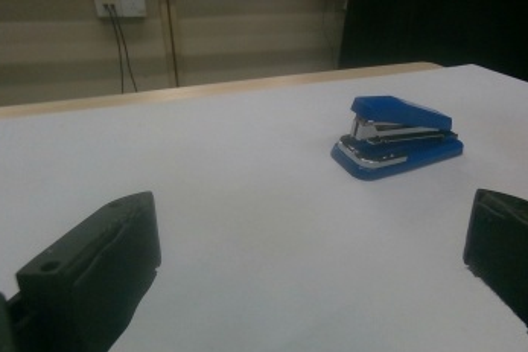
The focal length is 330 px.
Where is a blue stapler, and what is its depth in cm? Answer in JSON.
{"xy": [400, 139], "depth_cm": 30.1}
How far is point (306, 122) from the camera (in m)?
0.375
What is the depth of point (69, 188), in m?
0.255
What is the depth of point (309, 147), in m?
0.330
